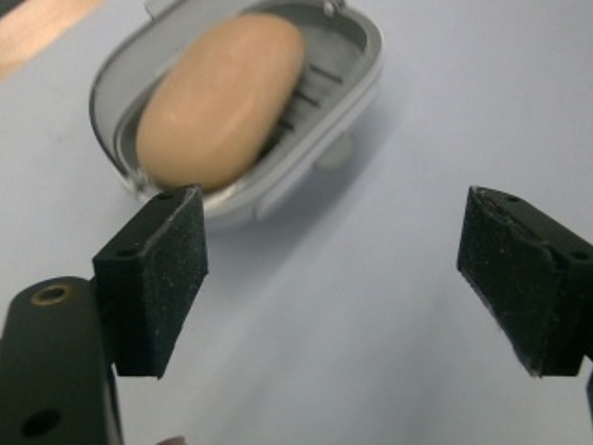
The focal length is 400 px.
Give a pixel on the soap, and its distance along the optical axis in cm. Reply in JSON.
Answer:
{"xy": [221, 101], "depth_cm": 15.4}

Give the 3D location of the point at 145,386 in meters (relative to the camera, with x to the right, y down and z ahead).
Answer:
(-0.066, 0.072, 0.177)

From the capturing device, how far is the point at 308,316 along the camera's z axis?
0.186 m

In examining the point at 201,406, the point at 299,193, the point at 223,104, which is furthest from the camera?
the point at 299,193

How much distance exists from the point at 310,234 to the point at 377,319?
2.02 inches

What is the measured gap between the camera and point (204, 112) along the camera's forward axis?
0.499ft

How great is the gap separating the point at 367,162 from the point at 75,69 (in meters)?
0.175

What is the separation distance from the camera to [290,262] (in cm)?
19.4

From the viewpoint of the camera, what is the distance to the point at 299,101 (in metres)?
0.175

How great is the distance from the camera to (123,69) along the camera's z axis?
162 mm

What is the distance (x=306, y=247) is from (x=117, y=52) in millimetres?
115

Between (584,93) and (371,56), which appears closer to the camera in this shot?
(371,56)

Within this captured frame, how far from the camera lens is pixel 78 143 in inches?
8.51

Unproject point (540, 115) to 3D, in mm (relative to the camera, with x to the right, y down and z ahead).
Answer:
(136, -60, 220)

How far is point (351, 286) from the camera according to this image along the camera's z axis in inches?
7.49

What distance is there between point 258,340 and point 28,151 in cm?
15.7

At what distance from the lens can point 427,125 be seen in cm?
21.9

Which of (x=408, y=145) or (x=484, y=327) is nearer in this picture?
(x=484, y=327)
